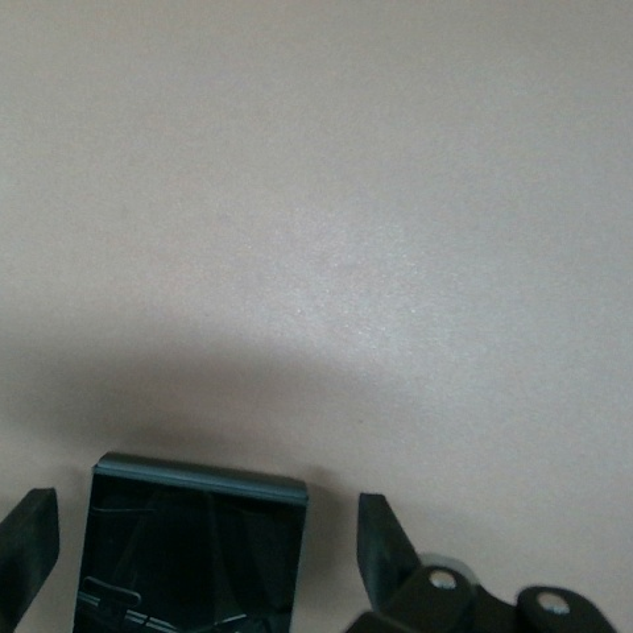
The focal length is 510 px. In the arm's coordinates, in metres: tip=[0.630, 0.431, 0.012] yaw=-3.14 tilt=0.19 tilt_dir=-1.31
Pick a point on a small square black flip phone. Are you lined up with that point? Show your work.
Small square black flip phone: at (197, 536)
Spot straight below the gripper: (213, 501)
Gap right in the picture ~ -0.006 m
Gap up in the picture ~ -0.011 m
Picture right, in the arm's axes = (cos(yaw), sin(yaw)) = (cos(-3.14), sin(-3.14)) = (-1.000, -0.002)
Picture up, in the arm's axes = (-sin(yaw), cos(yaw)) = (0.002, -1.000)
Move = gap right * picture right + gap up * picture up = -0.006 * (-1.000, -0.002) + (-0.011) * (0.002, -1.000) = (0.006, 0.011) m
Goal = tip + move = (0.630, 0.431) + (0.006, 0.011) = (0.636, 0.442) m
Distance to move = sqrt(0.006**2 + 0.011**2) = 0.013 m
Lined up (within 0.02 m)? 0.013 < 0.02, so yes
